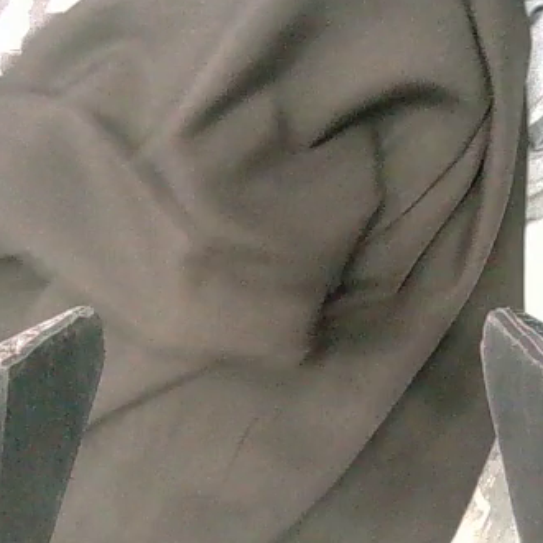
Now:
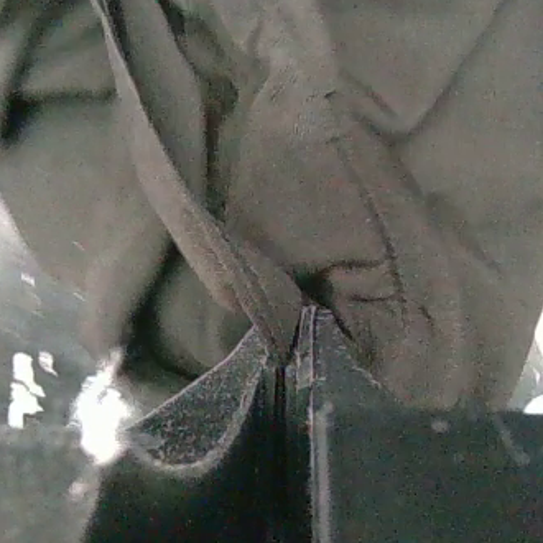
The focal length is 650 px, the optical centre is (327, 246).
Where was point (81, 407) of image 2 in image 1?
out of view
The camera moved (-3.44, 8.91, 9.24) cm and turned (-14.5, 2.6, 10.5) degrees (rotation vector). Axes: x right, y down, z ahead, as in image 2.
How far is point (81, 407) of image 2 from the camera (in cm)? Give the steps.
Same point in image 1: out of view, so can't triangulate
Estimated depth ≈ 27.9 cm
